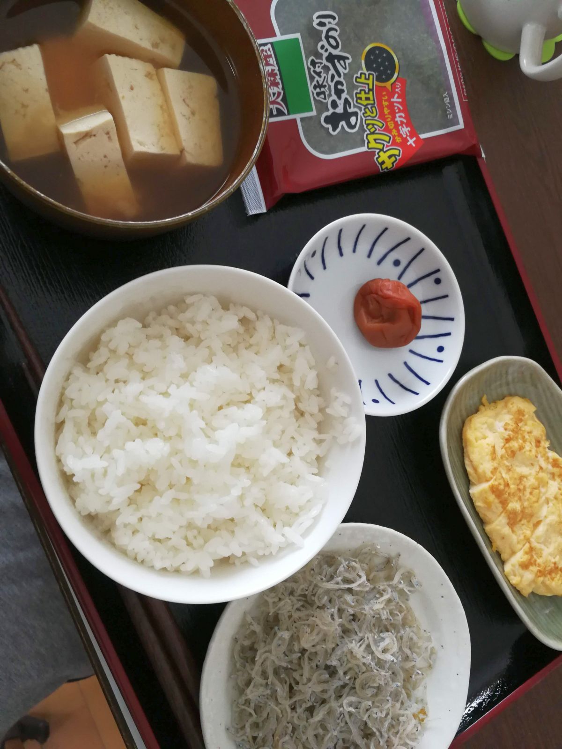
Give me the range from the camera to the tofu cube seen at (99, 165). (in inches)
12.5 inches
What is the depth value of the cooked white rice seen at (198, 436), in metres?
0.302 metres
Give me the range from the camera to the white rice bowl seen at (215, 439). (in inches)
12.1 inches
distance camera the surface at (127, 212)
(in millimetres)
325 millimetres
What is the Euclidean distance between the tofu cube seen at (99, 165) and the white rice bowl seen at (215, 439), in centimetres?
11.0 centimetres
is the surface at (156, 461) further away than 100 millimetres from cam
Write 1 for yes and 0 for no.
1
